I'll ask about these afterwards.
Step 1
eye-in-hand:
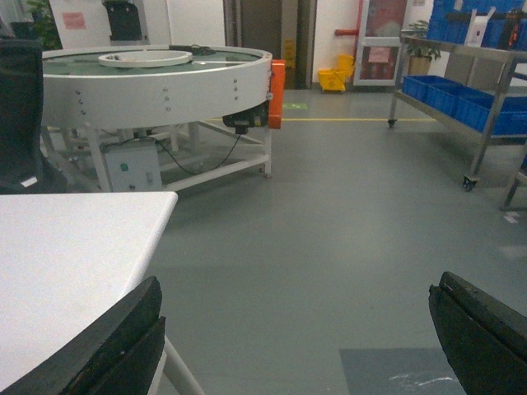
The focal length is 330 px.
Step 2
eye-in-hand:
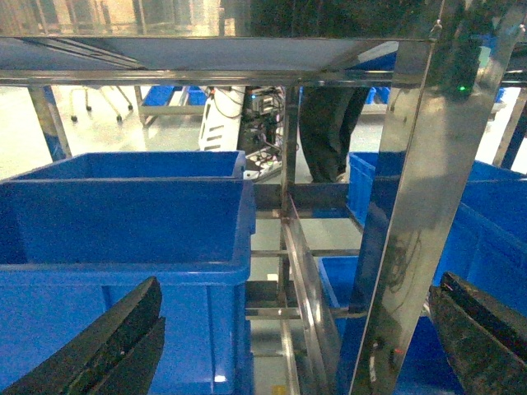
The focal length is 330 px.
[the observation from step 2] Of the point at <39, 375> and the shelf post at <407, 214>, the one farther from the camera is the shelf post at <407, 214>.
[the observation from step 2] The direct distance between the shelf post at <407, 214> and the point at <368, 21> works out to 4.1 inches.
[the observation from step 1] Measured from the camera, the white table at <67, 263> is 19.8 inches away.
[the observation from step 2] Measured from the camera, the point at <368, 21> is 5.3 inches away.
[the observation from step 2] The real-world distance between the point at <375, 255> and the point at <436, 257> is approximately 1.4 inches.
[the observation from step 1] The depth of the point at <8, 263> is 19.8 inches.
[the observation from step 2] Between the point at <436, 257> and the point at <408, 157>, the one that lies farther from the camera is the point at <436, 257>.
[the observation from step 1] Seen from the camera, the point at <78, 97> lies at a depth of 58.9 inches.
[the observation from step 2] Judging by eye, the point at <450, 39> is 5.6 inches from the camera.
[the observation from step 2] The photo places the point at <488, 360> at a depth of 3.1 inches.
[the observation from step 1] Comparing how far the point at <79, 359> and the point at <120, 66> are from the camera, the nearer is the point at <79, 359>.
